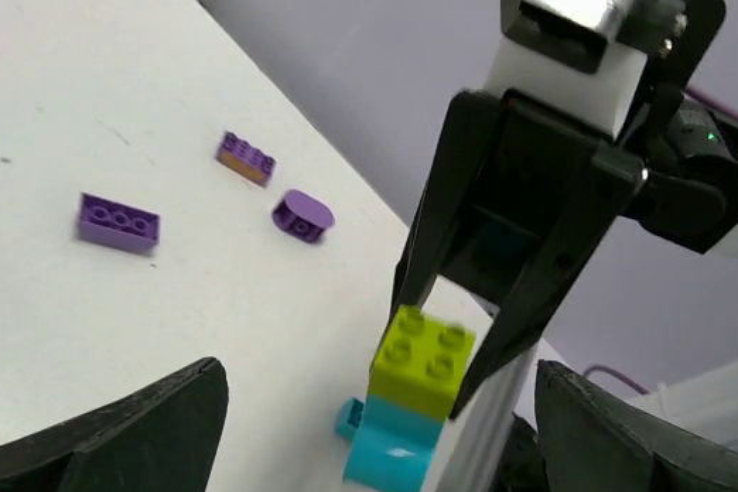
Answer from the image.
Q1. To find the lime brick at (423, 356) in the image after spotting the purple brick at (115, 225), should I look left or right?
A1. Right.

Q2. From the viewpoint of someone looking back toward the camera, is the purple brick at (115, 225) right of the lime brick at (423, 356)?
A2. Yes.

